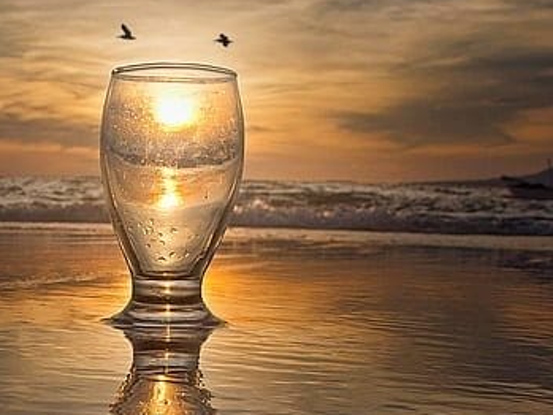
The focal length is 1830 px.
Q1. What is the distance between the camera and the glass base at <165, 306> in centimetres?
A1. 112.6 cm

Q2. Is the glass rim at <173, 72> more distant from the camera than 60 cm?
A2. yes

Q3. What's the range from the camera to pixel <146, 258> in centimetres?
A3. 110.8 cm

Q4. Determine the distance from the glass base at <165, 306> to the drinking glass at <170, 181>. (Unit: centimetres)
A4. 9.2 cm

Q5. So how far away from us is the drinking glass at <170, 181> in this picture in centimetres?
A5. 107.0 cm

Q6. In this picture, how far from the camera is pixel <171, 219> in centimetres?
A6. 108.0 cm

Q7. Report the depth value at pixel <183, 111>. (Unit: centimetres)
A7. 106.8 cm

